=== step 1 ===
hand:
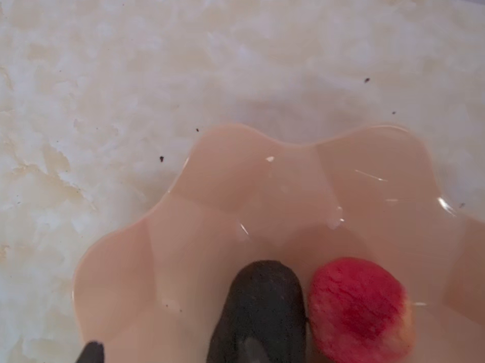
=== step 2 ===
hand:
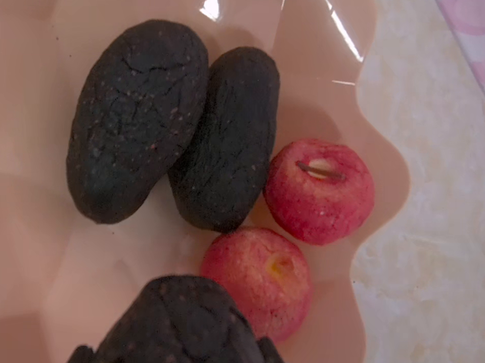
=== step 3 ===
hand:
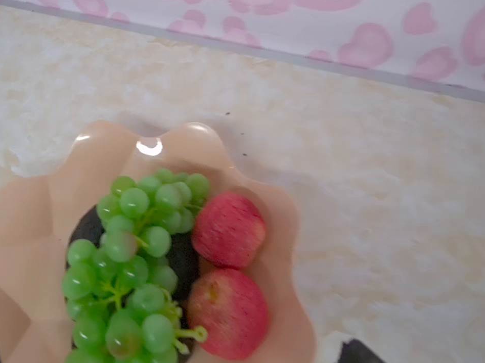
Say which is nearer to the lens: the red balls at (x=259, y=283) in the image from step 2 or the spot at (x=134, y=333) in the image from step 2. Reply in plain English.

The spot at (x=134, y=333) in the image from step 2, I think.

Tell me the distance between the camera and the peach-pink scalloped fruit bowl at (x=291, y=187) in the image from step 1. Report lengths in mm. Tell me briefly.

Around 218 mm.

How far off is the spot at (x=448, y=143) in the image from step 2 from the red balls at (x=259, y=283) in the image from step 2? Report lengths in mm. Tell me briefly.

Looks like 292 mm.

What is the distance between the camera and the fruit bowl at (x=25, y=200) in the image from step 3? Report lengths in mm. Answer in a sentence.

That's 257 mm.

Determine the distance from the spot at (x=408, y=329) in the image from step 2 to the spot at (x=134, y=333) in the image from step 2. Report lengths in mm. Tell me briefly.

~331 mm

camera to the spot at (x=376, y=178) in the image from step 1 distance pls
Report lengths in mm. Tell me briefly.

Roughly 215 mm from the viewpoint.

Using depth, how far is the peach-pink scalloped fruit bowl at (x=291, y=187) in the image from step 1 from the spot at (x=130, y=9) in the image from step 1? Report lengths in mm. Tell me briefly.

About 194 mm, straight-line.

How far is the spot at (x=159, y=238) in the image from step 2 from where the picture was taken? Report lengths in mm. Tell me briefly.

Estimated at 194 mm.

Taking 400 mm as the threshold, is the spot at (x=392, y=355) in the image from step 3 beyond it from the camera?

no

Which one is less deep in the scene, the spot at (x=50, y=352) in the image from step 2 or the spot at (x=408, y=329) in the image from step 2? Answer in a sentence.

The nearer one is the spot at (x=50, y=352) in the image from step 2.

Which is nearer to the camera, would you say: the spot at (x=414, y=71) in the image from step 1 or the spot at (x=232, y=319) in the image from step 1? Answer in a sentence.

The spot at (x=232, y=319) in the image from step 1 is closer.

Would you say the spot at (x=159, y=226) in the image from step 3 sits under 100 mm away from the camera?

no

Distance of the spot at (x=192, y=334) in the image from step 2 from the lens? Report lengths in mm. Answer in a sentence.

It's roughly 77 mm from the lens.

